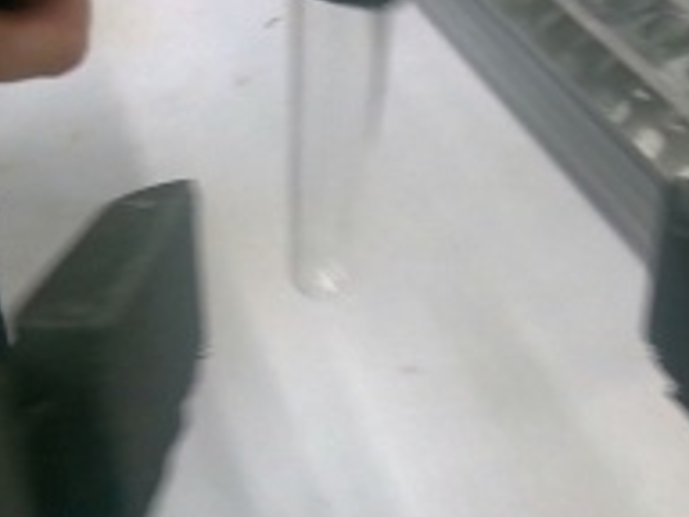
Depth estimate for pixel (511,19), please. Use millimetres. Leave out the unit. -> 300
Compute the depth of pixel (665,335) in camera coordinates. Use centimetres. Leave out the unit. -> 9.6
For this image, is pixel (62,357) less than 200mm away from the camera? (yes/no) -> Yes.
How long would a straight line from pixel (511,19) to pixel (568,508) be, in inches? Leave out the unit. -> 7.4
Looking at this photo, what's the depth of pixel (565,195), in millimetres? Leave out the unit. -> 258
